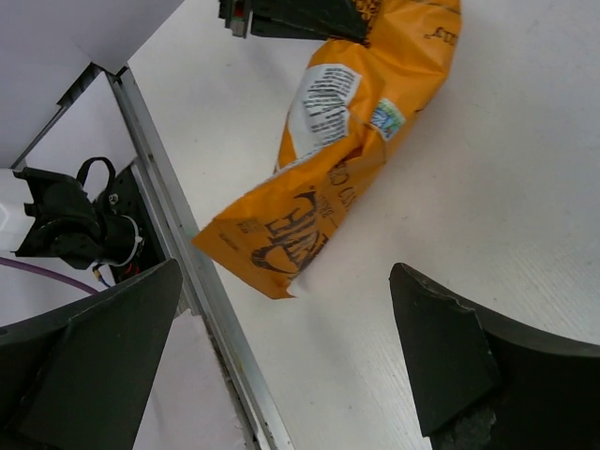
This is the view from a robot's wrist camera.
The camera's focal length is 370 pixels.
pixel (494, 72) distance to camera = 12.6in
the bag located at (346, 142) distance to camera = 9.1in
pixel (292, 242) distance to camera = 10.1in
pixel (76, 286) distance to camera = 18.6in
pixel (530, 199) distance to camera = 11.5in
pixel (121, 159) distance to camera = 20.6in
